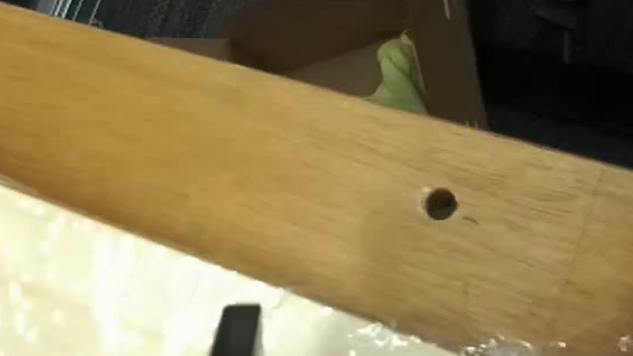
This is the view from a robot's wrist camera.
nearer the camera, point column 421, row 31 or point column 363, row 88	point column 421, row 31
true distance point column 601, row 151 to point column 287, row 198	92.2 cm
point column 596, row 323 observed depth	22.3 cm
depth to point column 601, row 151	109.6 cm
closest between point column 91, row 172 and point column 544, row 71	point column 91, row 172
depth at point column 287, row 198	25.6 cm
